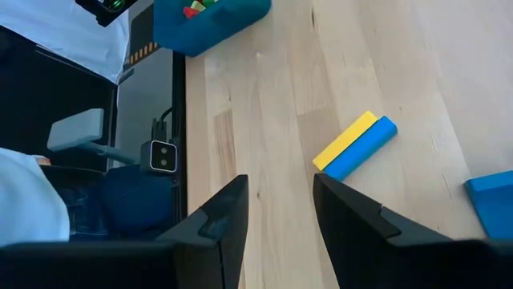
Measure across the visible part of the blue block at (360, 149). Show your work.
Physical size ≈ 1.9 cm
Endpoints: (354, 142), (367, 158)
Apparent size = √((367 - 354)² + (158 - 142)²) = 21 px
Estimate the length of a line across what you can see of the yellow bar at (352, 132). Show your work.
Physical size ≈ 7.2 cm
Endpoints: (315, 166), (373, 114)
Apparent size = √((373 - 315)² + (166 - 114)²) = 78 px
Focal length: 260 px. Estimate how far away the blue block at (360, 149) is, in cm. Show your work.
Depth = focal length × physical size / apparent size = 260 × 1.9 / 21 = 23.5 cm
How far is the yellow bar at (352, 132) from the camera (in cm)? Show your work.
Depth = focal length × physical size / apparent size = 260 × 7.2 / 78 = 24.0 cm
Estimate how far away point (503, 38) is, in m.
0.219
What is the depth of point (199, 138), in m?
0.394
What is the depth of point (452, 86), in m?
0.231
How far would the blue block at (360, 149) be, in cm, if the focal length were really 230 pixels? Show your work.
Depth = focal length × physical size / apparent size = 230 × 1.9 / 21 = 20.8 cm
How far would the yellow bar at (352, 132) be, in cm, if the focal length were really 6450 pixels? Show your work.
Depth = focal length × physical size / apparent size = 6450 × 7.2 / 78 = 595.4 cm
